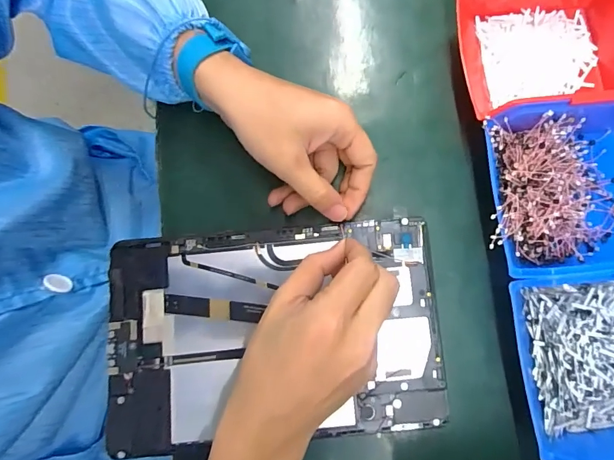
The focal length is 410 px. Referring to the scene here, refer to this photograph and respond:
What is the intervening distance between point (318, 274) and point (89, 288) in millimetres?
208

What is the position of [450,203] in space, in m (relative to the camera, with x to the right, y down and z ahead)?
(0.122, -0.023, 0.333)

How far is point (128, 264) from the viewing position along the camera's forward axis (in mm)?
328

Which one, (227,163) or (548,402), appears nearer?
(548,402)

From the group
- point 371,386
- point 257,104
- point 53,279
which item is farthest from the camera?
point 53,279

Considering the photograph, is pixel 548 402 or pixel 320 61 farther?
pixel 320 61

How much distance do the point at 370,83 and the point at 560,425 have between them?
0.304 meters

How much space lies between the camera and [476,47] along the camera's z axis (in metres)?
0.330

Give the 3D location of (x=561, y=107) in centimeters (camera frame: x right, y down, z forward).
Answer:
(18.3, -8.8, 26.8)

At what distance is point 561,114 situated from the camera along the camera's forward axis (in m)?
0.275

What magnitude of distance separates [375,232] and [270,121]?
0.115 meters

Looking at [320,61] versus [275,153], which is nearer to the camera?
[275,153]

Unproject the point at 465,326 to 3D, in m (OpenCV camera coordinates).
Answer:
(0.131, 0.079, 0.331)

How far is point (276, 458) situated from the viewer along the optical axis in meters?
0.260

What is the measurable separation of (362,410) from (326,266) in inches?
4.22

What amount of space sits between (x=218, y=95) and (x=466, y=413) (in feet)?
0.992

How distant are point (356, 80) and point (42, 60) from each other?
0.948 m

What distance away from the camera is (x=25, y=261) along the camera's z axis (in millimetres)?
326

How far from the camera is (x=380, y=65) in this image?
1.151 ft

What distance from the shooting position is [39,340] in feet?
1.069

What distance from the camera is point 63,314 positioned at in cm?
34.4

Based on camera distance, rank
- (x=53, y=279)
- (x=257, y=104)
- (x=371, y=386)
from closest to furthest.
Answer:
1. (x=257, y=104)
2. (x=371, y=386)
3. (x=53, y=279)

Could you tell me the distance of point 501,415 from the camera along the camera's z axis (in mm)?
318
